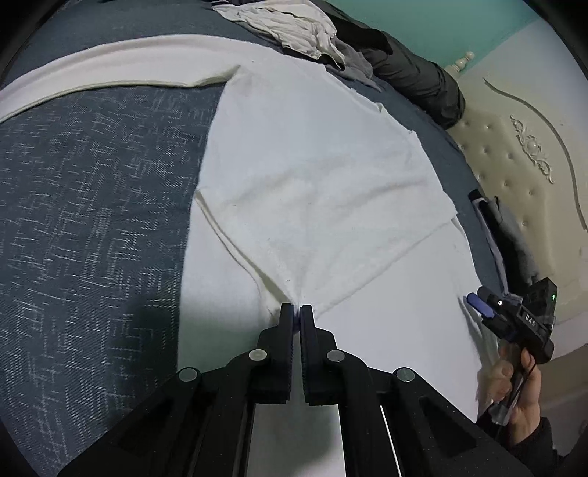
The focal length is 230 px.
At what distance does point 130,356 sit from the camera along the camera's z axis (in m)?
0.085

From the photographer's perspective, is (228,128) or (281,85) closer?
(228,128)

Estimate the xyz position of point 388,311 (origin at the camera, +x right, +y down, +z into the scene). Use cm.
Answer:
(8.3, 5.4, 18.3)

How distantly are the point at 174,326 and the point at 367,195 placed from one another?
0.689 ft

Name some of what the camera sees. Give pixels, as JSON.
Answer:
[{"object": "blue bedspread", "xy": [92, 205]}]

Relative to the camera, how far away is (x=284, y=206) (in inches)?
6.48

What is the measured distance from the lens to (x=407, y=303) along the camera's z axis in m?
0.201

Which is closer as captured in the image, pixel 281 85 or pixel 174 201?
pixel 174 201

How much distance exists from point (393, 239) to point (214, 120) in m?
0.208

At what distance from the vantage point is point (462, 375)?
209 millimetres

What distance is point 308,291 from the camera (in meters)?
0.145

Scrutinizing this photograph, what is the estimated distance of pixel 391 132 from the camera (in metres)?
0.379

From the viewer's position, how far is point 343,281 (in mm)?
166

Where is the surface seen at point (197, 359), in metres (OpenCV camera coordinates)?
(-0.051, 0.058, 0.103)

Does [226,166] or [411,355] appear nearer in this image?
[226,166]

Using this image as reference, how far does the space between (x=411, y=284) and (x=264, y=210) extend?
0.170 metres

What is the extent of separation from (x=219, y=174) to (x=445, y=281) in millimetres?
304

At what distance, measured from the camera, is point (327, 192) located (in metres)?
0.192
